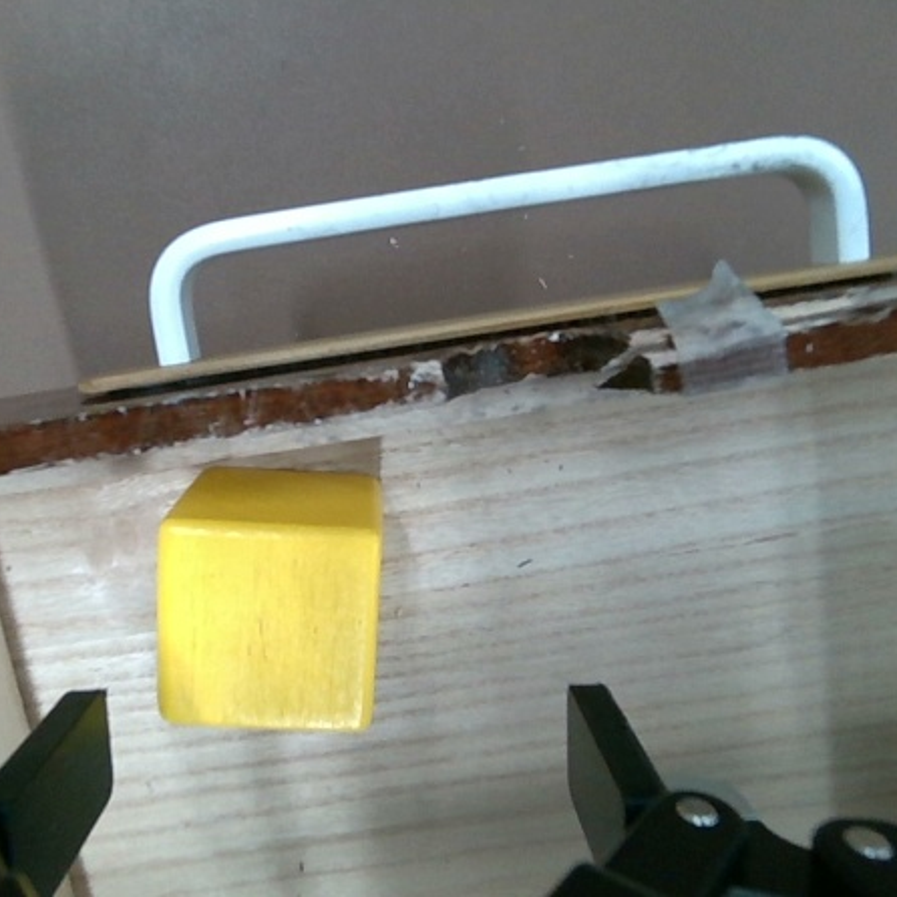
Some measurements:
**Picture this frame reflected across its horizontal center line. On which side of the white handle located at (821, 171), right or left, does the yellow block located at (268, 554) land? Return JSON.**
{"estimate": "left"}

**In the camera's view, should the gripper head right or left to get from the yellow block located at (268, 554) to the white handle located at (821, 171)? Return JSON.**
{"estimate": "right"}

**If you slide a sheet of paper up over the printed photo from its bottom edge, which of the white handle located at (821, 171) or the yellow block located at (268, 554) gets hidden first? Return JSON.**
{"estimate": "the yellow block"}

